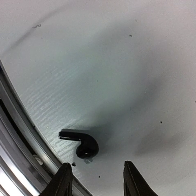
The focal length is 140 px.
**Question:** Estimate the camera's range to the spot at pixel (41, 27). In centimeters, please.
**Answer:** Around 10 centimeters

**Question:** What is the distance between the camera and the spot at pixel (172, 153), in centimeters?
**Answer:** Around 10 centimeters

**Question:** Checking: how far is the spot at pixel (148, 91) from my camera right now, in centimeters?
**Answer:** Around 10 centimeters

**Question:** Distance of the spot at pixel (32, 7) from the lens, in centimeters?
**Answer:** Around 10 centimeters

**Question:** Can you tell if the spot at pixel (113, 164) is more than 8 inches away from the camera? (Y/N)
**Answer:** N

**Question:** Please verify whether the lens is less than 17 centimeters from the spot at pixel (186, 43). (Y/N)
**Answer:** Y

